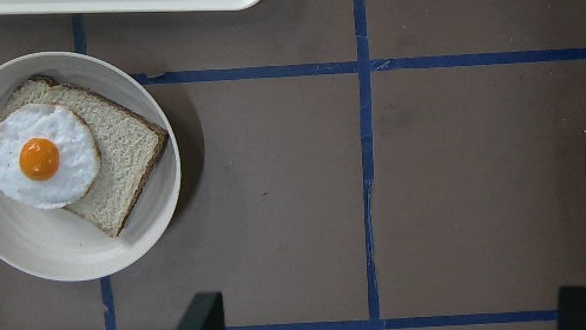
camera range to the fried egg: 0.45m.
the plate seen at (x=50, y=244) lateral side: Left.
sideways move to the fried egg: 0.26m left.
